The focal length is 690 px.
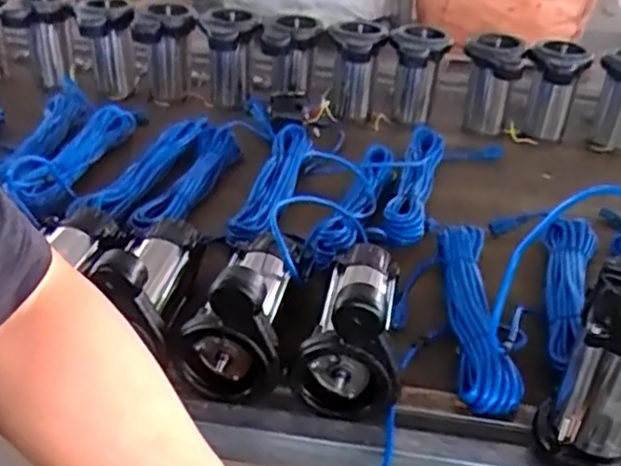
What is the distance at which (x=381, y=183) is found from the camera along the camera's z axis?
1166 millimetres

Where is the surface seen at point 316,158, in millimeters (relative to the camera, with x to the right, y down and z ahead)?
(10, -128, 1194)

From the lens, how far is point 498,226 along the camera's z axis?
1121 millimetres

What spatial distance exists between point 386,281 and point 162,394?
499mm

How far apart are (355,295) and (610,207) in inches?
27.51

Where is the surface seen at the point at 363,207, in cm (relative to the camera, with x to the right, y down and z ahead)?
(8.5, -4.0, 110.6)

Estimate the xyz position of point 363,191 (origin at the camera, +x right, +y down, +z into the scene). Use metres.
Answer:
(0.085, -0.066, 1.107)

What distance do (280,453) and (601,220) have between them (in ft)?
2.520

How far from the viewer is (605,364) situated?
2.097 feet

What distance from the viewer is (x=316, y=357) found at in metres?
0.755

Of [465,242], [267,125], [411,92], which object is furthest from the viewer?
[411,92]

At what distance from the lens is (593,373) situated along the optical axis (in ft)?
2.155

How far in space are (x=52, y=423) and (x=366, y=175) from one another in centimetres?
83.0

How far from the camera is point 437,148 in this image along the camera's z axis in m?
1.311

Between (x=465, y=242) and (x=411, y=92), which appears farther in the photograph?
(x=411, y=92)

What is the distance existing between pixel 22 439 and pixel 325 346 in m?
0.377

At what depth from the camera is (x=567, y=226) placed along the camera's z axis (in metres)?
1.073

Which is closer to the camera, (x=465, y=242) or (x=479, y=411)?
(x=479, y=411)

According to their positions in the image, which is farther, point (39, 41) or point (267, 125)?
point (39, 41)

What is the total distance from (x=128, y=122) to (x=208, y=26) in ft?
0.876

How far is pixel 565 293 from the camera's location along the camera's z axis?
93.7 centimetres

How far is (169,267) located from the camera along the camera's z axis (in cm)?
91.0

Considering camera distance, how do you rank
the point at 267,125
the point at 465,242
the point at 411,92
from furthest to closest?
the point at 411,92 → the point at 267,125 → the point at 465,242
